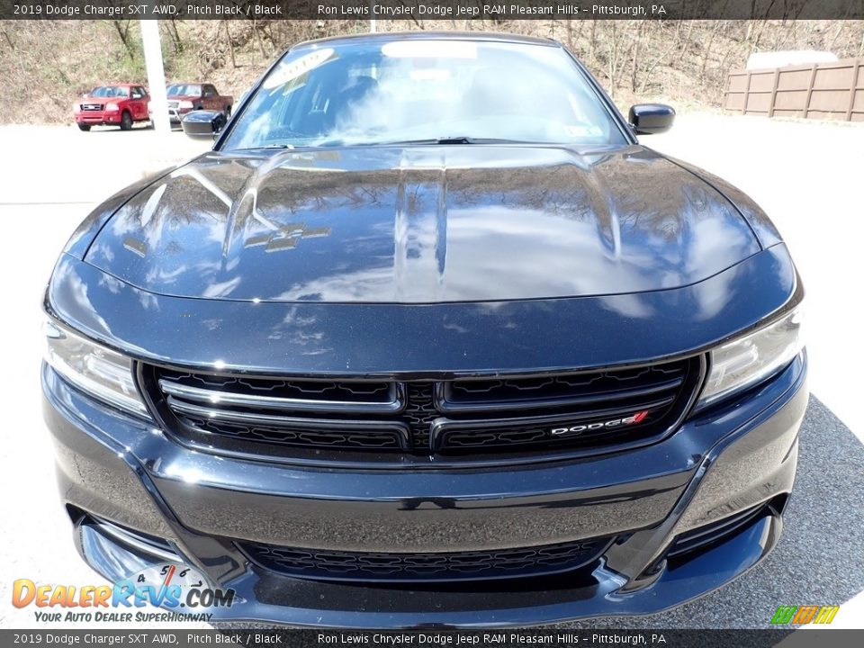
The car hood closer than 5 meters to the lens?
Yes.

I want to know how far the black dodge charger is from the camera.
1.9 meters.

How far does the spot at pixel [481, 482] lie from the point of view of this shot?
2.0 meters.

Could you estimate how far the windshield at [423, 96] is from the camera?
3.4 meters.

